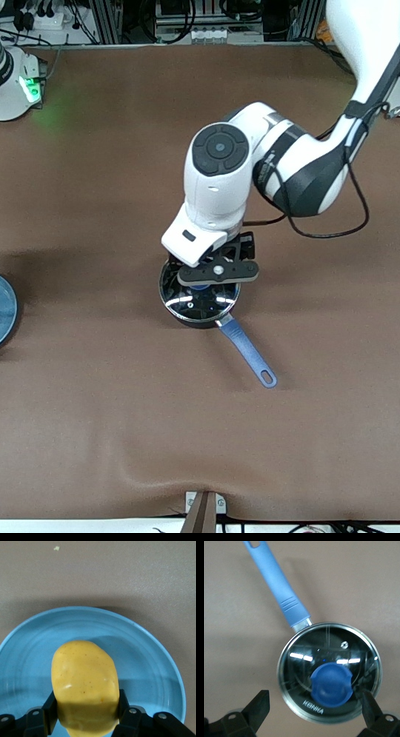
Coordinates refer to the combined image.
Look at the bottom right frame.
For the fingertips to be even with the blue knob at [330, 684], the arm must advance 0.050 meters.
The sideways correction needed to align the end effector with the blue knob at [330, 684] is 0.017 meters right.
